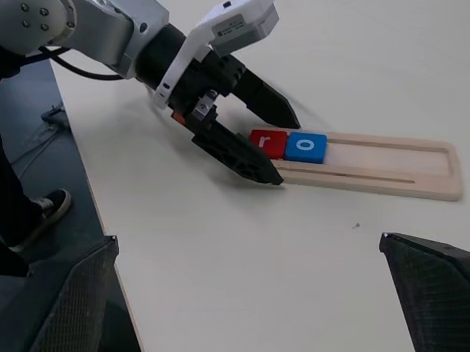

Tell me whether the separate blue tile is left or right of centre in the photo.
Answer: right
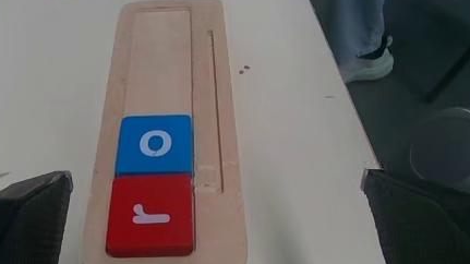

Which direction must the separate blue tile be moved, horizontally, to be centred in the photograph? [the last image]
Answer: right
